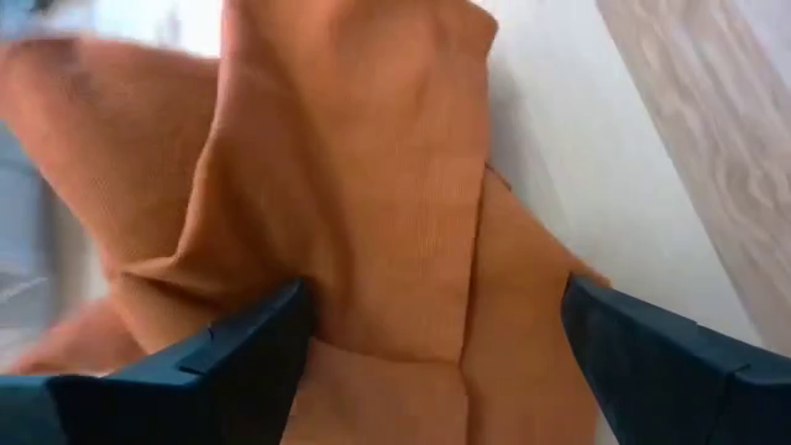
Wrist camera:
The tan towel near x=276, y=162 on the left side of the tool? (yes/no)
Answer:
yes
